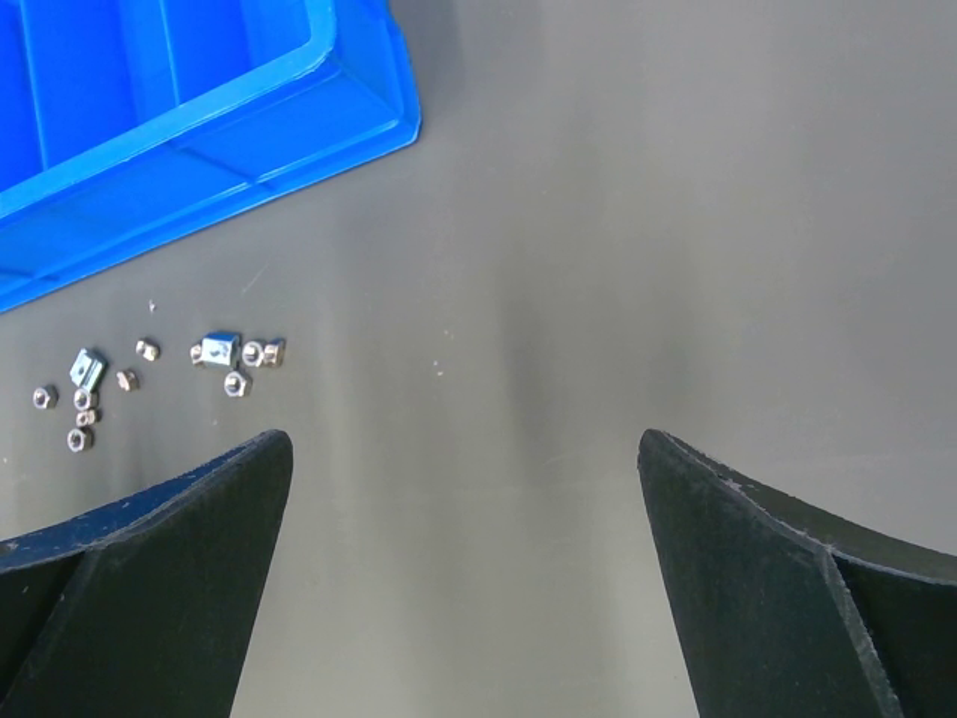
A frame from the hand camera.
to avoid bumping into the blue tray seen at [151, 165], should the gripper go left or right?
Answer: right
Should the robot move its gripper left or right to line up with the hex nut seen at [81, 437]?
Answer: left
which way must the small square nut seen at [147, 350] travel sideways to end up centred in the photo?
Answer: right
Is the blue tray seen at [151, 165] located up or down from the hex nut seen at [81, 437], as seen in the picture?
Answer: up
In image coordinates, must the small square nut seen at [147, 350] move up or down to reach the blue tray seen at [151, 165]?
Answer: up
